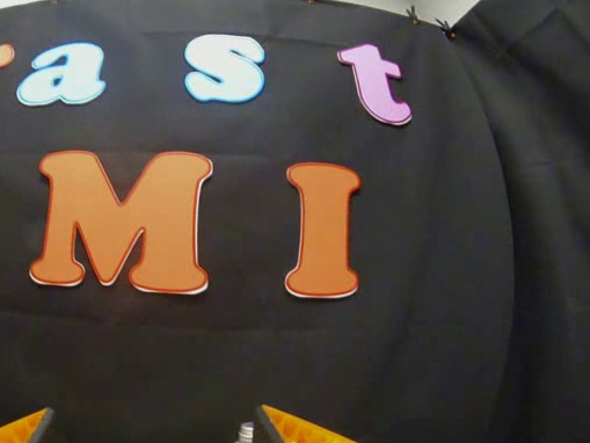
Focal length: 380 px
**Camera distance of the surface at <276, 325> in cm?**
About 73.7 cm

**which is nearer, the surface at <437, 237> or the surface at <341, 9>**
The surface at <437, 237>

**How far is the surface at <437, 237> from the surface at <167, 241> in cm?**
About 63.7 cm

**Check if the surface at <321, 201> is closer to camera than the surface at <167, 241>.**
Nope

**Please determine how far apart the surface at <341, 9> and the surface at <458, 393> are. Answer in cm.**
About 133.2 cm

**How far does the surface at <210, 235> lie from the point of view of this shot in cm?**
About 74.8 cm

**What's the depth to the surface at <458, 393> in cm?**
About 81.4 cm

